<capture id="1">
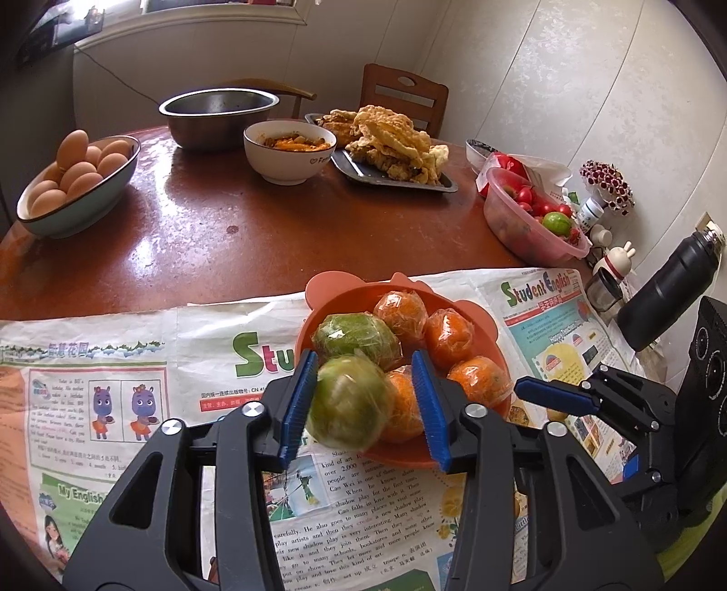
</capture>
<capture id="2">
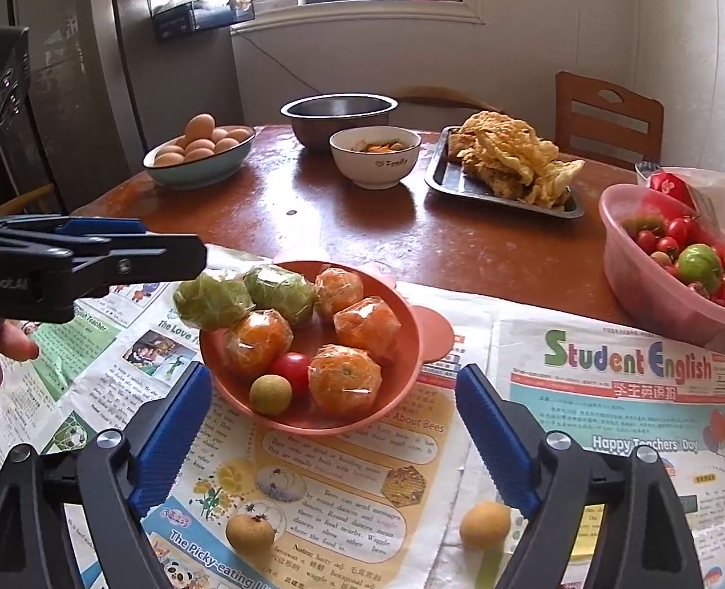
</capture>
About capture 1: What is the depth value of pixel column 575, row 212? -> The distance from the camera to pixel column 575, row 212 is 507 mm.
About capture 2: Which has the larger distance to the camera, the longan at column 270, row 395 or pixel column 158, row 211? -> Of the longan at column 270, row 395 and pixel column 158, row 211, the more remote from the camera is pixel column 158, row 211.
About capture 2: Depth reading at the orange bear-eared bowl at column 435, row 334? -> Relative to the camera, the orange bear-eared bowl at column 435, row 334 sits at a depth of 221 mm.
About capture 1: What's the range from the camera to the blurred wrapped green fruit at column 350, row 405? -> The blurred wrapped green fruit at column 350, row 405 is at a depth of 109 mm.
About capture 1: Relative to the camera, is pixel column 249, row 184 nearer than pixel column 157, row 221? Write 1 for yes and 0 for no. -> 0
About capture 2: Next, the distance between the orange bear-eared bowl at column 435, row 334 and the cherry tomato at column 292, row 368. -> The actual distance between the orange bear-eared bowl at column 435, row 334 and the cherry tomato at column 292, row 368 is close to 92 mm.
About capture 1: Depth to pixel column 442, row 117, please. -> Pixel column 442, row 117 has a depth from the camera of 1044 mm.
